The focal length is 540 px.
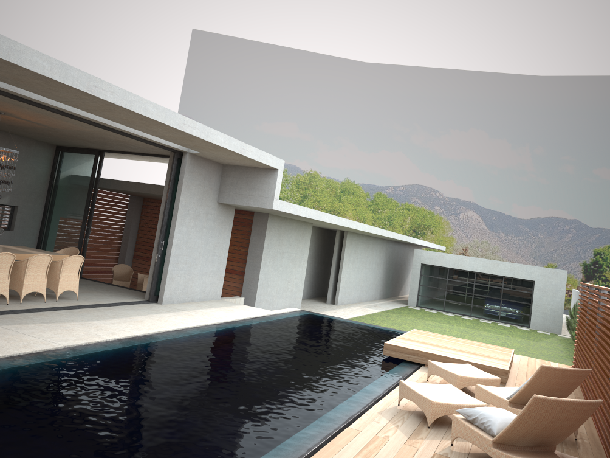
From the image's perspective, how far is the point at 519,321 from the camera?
2471 cm

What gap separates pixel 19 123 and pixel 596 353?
11149mm

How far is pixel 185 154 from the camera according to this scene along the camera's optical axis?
11525mm

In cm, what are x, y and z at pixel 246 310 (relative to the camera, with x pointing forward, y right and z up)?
(1240, -133, -184)

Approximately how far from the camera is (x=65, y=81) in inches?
259

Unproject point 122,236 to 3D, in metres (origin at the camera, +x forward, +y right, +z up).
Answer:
(17.51, -5.93, -0.23)

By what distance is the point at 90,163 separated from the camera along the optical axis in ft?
44.7

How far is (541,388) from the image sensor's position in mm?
6264

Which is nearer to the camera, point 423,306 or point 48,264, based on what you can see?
point 48,264

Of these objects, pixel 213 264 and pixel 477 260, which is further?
pixel 477 260

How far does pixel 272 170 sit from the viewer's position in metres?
12.3

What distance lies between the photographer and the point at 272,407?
5853 mm

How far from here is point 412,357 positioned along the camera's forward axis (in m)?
9.21

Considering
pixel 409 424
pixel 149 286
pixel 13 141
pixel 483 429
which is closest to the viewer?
pixel 483 429

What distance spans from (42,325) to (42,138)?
672cm

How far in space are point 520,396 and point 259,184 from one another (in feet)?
24.9

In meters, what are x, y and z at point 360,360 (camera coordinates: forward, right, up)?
(8.85, 0.89, -2.11)

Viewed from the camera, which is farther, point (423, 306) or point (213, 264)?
point (423, 306)

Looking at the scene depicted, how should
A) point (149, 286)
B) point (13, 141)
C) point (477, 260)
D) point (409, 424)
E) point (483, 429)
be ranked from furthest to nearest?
point (477, 260)
point (13, 141)
point (149, 286)
point (409, 424)
point (483, 429)

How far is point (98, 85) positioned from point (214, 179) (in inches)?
219

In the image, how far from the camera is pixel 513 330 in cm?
2262

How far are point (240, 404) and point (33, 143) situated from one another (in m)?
10.7

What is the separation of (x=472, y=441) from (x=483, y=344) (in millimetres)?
6117
